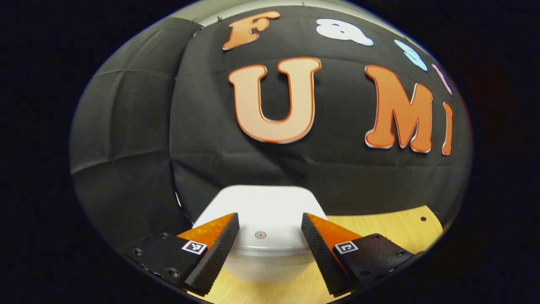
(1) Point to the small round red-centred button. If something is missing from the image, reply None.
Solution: (260, 234)
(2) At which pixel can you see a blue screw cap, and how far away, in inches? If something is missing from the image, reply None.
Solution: None
